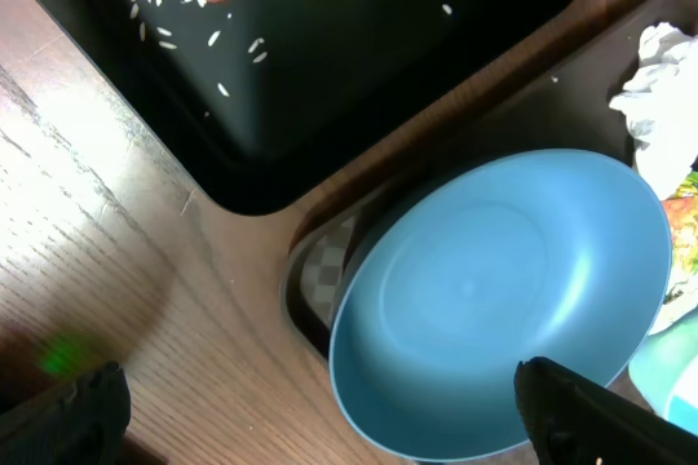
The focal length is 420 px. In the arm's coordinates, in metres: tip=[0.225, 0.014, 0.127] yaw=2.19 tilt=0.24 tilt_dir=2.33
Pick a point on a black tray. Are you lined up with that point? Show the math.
Black tray: pixel (375, 56)
Where the gripper would land: (265, 220)
Error right in the image ≈ 0.059 m
Error up in the image ≈ 0.066 m
Image right, in the arm's axes = (cos(yaw), sin(yaw)) = (cos(2.19), sin(2.19)) = (-0.580, 0.814)
Image up, in the arm's axes = (-sin(yaw), cos(yaw)) = (-0.814, -0.580)
Move = error right · image right + error up · image up = 0.059 · (-0.580, 0.814) + 0.066 · (-0.814, -0.580) = (-0.088, 0.010) m
Target = tip + move = (0.225, 0.014) + (-0.088, 0.010) = (0.137, 0.024) m
Length of the move = √((-0.088)² + 0.010²) = 0.089 m
Lined up (within 0.02 m)? 0.089 ≥ 0.02, so no
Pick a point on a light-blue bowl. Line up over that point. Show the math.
Light-blue bowl: pixel (513, 273)
Where the gripper would land: (265, 220)
Error right in the image ≈ 0.161 m
Error up in the image ≈ -0.063 m
Image right, in the arm's axes = (cos(yaw), sin(yaw)) = (cos(2.19), sin(2.19)) = (-0.580, 0.814)
Image up, in the arm's axes = (-sin(yaw), cos(yaw)) = (-0.814, -0.580)
Move = error right · image right + error up · image up = 0.161 · (-0.580, 0.814) + (-0.063) · (-0.814, -0.580) = (-0.042, 0.168) m
Target = tip + move = (0.225, 0.014) + (-0.042, 0.168) = (0.183, 0.182) m
Length of the move = √((-0.042)² + 0.168²) = 0.173 m
Already lined up (within 0.02 m)? 0.173 ≥ 0.02, so no
